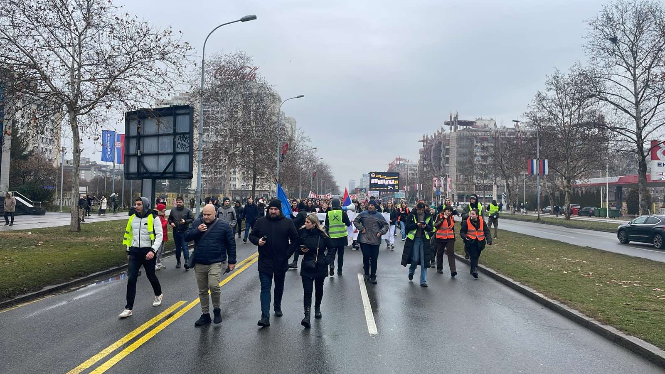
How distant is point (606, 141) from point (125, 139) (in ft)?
97.3

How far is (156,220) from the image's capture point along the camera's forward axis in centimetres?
729

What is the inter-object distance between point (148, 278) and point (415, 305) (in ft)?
14.6

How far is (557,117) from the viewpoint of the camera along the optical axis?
4259 centimetres

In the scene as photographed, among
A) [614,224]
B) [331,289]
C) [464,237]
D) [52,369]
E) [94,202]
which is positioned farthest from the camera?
[94,202]

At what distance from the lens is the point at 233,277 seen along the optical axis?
34.2 ft

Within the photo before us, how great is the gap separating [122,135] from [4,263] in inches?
1006

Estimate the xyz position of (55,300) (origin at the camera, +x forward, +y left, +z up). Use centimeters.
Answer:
(826, 500, -205)

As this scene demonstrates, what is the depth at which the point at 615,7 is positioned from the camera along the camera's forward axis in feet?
101

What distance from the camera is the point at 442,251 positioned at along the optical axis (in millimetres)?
11648

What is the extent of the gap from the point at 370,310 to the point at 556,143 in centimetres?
4489

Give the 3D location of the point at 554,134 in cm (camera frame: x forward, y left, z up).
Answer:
(4281, -2080, 492)

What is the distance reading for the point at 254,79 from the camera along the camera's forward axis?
39750mm

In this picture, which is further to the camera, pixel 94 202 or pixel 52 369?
pixel 94 202

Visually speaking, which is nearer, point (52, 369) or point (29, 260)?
point (52, 369)

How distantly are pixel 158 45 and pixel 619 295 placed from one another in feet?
54.8

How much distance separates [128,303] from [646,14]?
1394 inches

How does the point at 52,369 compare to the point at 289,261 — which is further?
the point at 289,261

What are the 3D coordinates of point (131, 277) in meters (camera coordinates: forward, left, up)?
(6.95, 3.05, -1.38)

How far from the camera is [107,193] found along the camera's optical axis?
67.9m

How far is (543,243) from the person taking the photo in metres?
19.0

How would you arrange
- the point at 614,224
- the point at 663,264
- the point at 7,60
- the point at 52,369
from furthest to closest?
the point at 614,224
the point at 7,60
the point at 663,264
the point at 52,369

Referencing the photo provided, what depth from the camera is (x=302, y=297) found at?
836 centimetres
